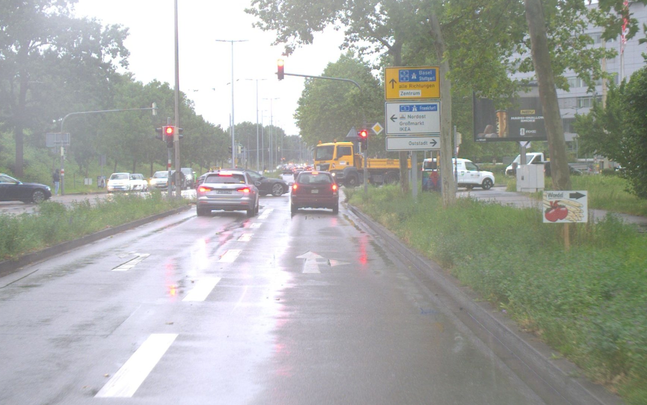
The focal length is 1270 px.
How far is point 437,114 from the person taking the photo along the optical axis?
4453 centimetres

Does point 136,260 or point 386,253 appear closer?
point 136,260

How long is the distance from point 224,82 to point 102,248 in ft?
70.7

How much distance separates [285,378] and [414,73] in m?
35.8

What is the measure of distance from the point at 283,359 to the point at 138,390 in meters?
1.79

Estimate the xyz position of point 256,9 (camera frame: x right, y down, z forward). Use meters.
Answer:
(-2.43, -6.88, 45.84)

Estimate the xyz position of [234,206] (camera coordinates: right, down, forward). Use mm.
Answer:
(-2813, 112, 40010)

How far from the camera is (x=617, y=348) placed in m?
7.97

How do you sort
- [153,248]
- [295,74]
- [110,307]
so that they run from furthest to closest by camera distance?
[295,74]
[153,248]
[110,307]

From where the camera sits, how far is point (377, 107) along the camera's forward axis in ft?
159

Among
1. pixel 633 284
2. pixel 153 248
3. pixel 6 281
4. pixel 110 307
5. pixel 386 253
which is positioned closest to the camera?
pixel 633 284

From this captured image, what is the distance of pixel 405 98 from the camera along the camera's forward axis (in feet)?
146

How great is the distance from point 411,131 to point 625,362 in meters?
36.7

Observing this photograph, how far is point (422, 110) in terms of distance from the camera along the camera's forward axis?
44.6m

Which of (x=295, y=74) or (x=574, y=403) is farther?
(x=295, y=74)

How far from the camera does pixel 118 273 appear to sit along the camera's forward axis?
1805 centimetres

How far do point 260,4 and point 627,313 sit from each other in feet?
120

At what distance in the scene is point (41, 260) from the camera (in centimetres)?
1996

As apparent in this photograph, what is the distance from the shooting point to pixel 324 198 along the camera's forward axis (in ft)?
144

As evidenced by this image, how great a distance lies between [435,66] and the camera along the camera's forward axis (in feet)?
146

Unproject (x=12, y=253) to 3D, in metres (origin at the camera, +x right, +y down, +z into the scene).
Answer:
(-4.47, 0.73, 18.26)

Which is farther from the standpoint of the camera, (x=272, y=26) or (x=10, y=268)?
(x=272, y=26)

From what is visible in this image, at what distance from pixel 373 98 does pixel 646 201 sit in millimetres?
11607
